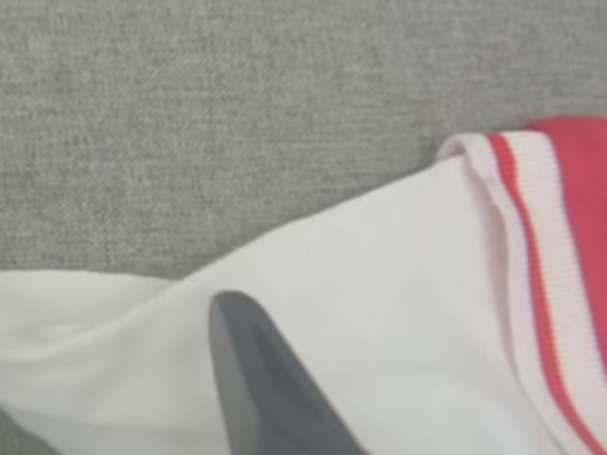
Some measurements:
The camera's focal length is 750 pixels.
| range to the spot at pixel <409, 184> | 0.156 m |
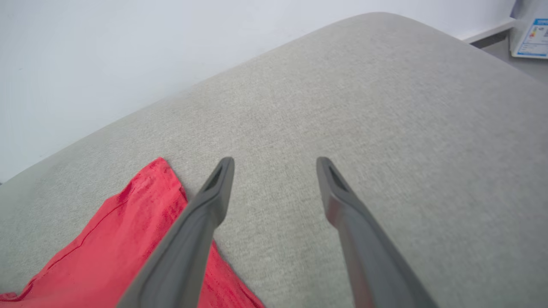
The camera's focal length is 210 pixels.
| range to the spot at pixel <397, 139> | 0.188 m |
